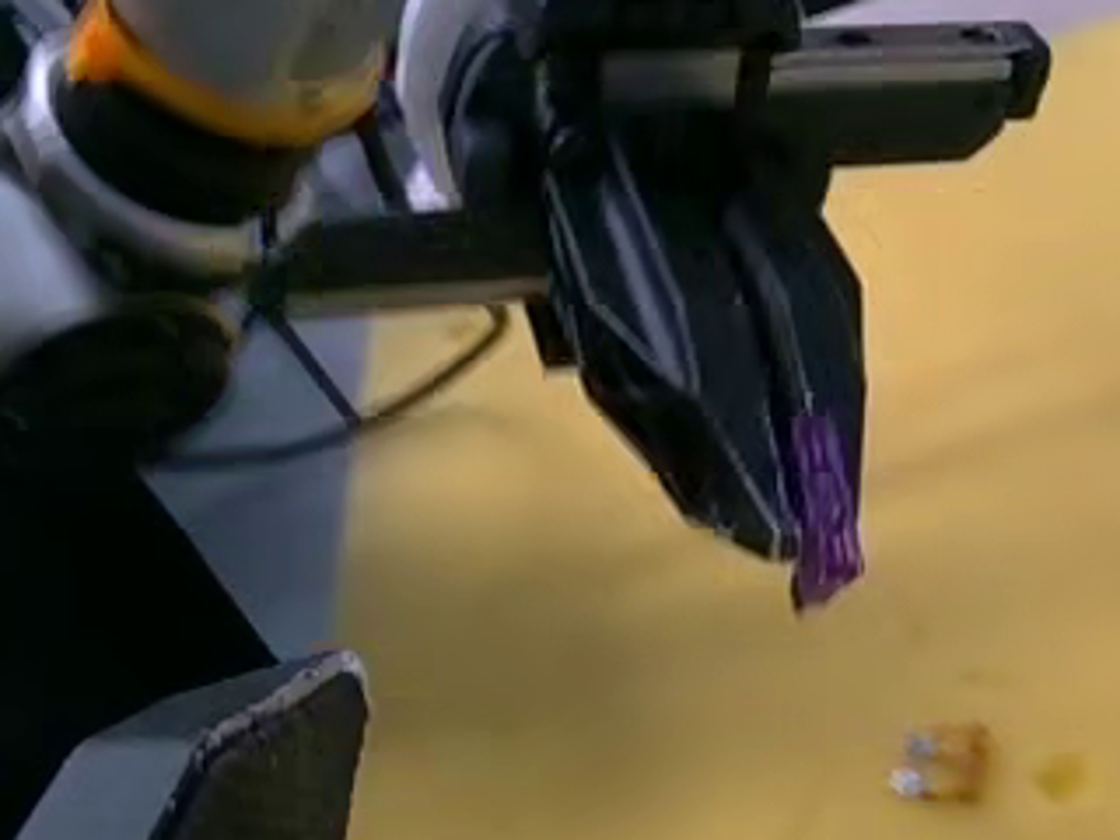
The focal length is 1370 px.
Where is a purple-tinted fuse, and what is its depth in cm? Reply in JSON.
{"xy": [827, 565], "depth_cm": 14.7}
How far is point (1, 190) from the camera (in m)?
0.316
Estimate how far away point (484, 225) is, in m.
0.196
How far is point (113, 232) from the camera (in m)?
0.315
